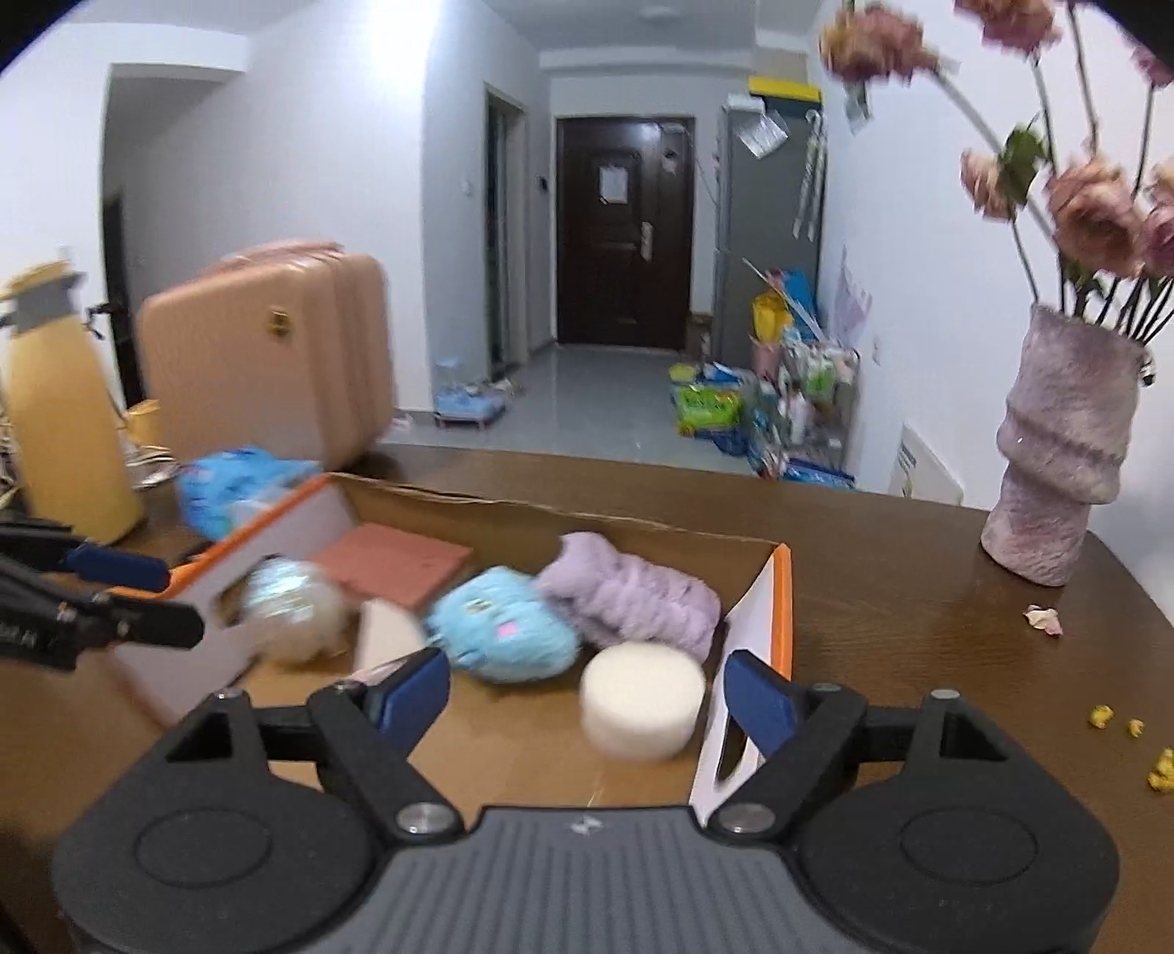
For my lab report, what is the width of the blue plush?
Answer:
6 centimetres
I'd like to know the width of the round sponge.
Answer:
6 centimetres
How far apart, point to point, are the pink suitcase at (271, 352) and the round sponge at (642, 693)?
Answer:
46 centimetres
